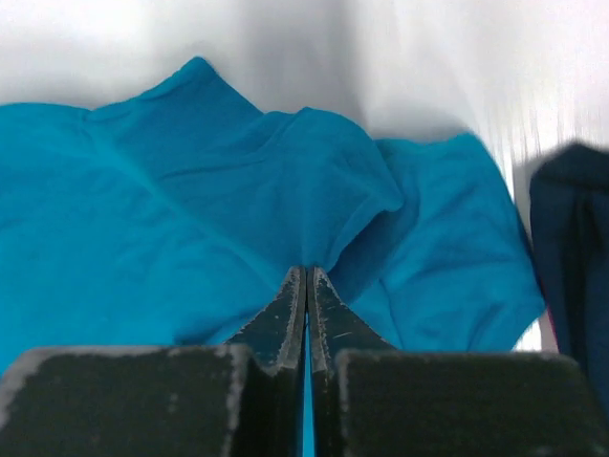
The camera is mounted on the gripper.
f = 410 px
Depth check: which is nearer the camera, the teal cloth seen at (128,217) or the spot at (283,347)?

The spot at (283,347)

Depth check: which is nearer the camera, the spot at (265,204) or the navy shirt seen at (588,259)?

The navy shirt seen at (588,259)

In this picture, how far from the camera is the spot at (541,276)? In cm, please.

20.9 cm

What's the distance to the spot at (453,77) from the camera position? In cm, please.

21.8 cm

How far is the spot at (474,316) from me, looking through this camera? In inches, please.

9.3 in

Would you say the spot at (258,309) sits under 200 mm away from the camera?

No

